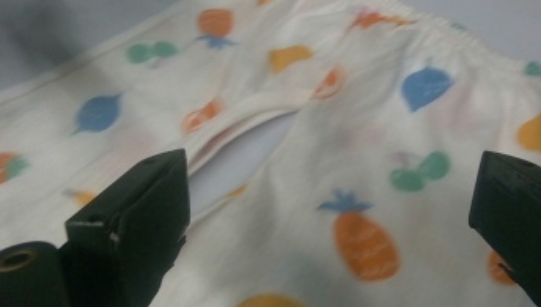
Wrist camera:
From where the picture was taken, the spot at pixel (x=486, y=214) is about 8.3 cm away.
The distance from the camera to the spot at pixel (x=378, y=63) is 19.9 cm.
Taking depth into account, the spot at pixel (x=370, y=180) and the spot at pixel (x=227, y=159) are 7.4 cm apart.
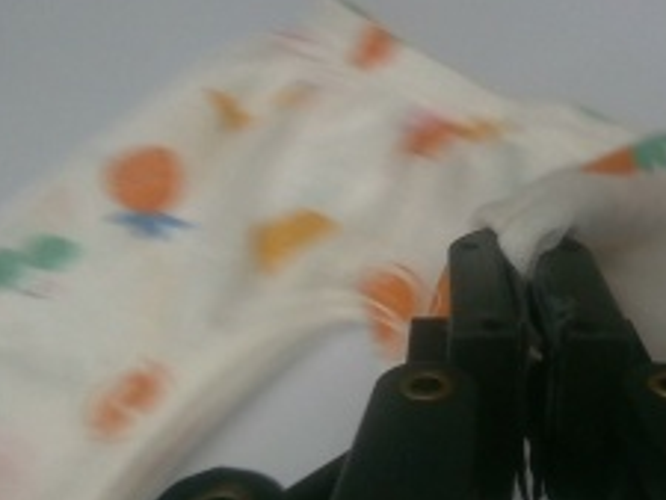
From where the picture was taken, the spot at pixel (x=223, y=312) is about 20.4 cm away.
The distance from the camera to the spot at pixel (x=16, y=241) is 24.5 cm.
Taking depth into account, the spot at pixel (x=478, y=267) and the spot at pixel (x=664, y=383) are 3.8 cm apart.
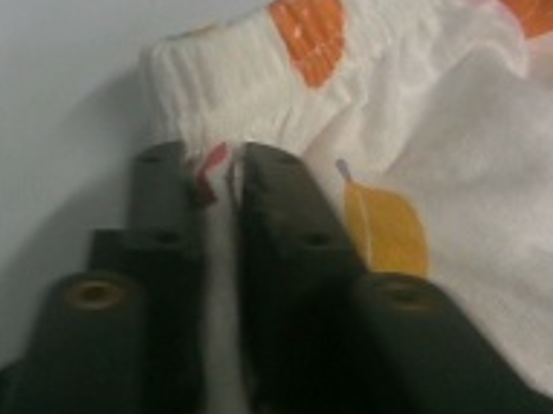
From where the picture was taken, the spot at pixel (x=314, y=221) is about 8.3 cm away.
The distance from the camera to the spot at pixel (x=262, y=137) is 10.4 cm.
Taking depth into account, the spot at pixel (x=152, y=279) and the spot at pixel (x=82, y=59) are 6.0 cm apart.
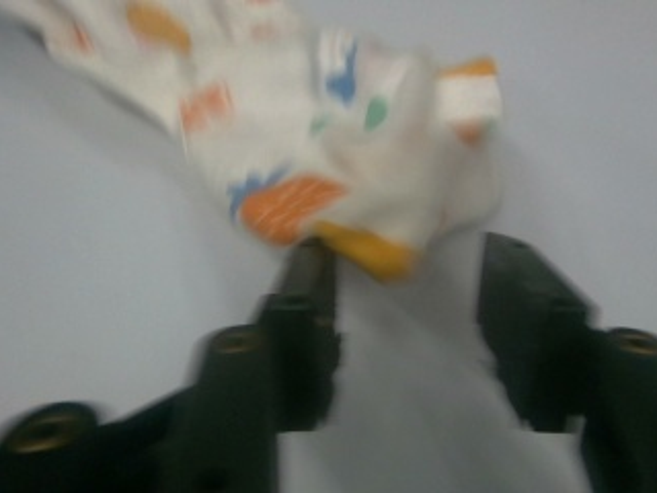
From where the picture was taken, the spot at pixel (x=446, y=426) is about 14.5 cm away.
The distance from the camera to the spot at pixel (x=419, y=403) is 14.9 cm.
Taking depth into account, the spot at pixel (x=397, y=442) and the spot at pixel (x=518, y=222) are 10.1 cm apart.
